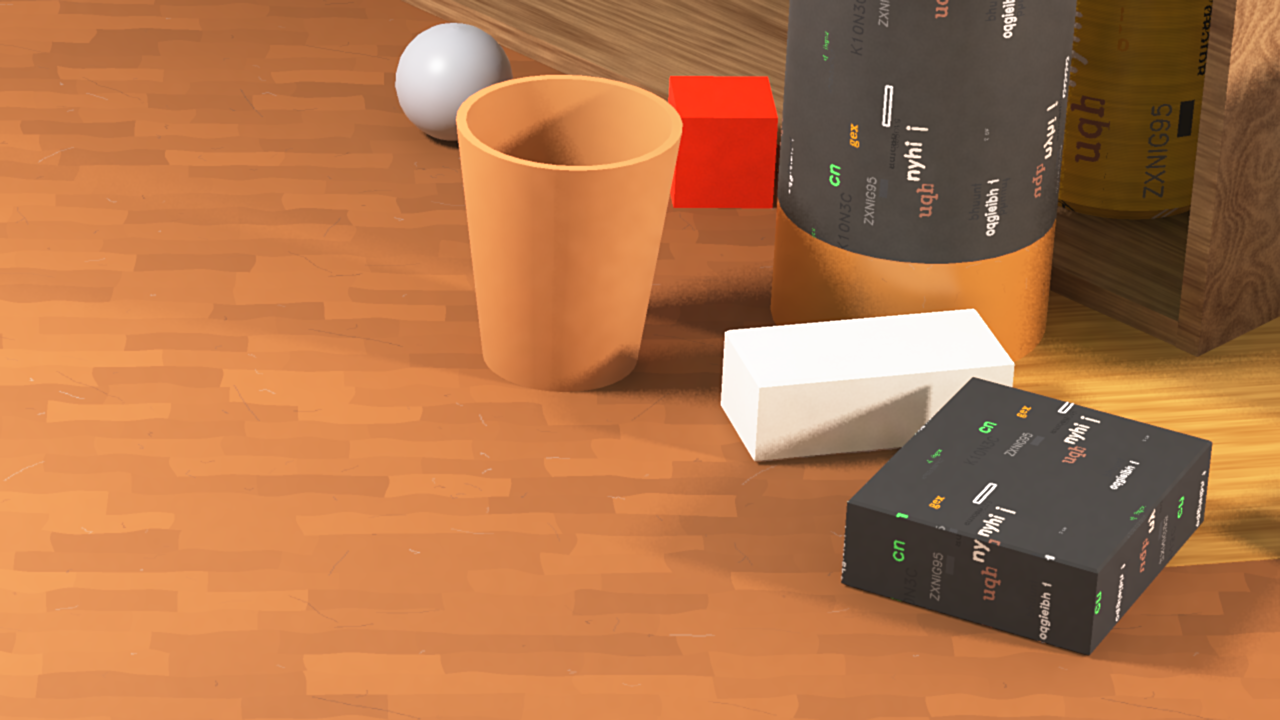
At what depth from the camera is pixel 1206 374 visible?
148.2 centimetres

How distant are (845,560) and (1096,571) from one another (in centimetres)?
7.8

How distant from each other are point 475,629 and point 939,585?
0.13 metres

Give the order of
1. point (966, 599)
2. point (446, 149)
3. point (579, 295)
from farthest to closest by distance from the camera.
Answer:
1. point (446, 149)
2. point (579, 295)
3. point (966, 599)

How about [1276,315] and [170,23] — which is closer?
[1276,315]

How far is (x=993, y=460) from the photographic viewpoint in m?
1.37

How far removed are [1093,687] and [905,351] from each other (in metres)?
0.15

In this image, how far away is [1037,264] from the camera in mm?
1475

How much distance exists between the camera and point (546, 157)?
57.99 inches

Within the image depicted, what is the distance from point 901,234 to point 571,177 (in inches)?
4.30

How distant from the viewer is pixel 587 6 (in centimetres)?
169.4

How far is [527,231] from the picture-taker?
1.42 m

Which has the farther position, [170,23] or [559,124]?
[170,23]

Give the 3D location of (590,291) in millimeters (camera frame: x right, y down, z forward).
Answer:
(-15, -21, 1434)

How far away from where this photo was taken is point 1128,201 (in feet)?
5.08

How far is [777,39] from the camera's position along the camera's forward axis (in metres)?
1.68

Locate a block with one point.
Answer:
(852,380)

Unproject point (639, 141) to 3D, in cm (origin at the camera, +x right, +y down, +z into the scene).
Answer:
(0.0, -6.8, 146.2)
